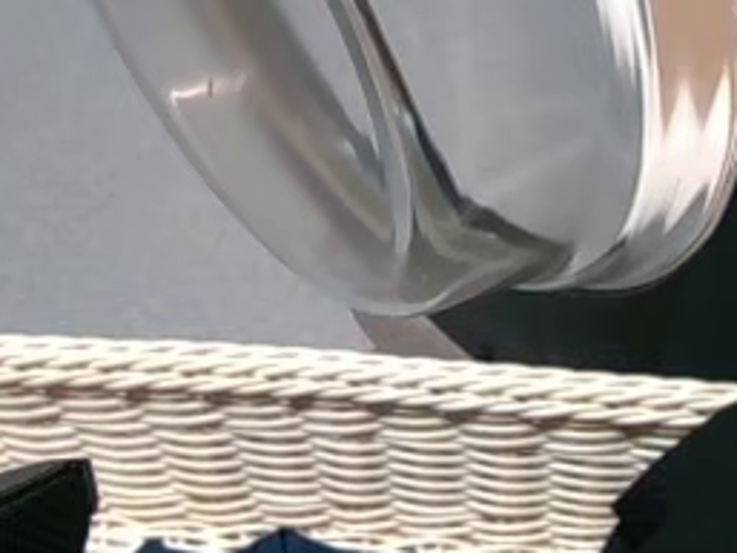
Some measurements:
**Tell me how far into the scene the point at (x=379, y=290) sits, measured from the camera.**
388 mm

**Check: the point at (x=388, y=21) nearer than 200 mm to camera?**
no

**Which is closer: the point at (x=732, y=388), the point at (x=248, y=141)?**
the point at (x=732, y=388)

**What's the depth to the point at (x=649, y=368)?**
411 mm

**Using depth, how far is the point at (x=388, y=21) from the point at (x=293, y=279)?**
631 mm

